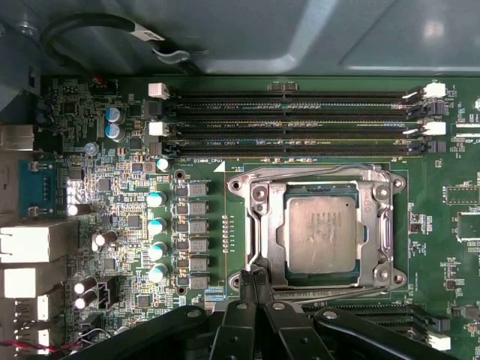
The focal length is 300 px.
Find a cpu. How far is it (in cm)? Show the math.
Location: (322, 232)
Edge pixels: (319, 196), (319, 273)
Apparent size = 273 - 196 = 77 px
Actual size ~ 4.3 cm
Distance = focal length * actual size / apparent size = 300 * 4.3 / 77 = 16.8 cm
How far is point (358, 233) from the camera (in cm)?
16.9
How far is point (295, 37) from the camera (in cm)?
13.9
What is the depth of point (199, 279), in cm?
16.7
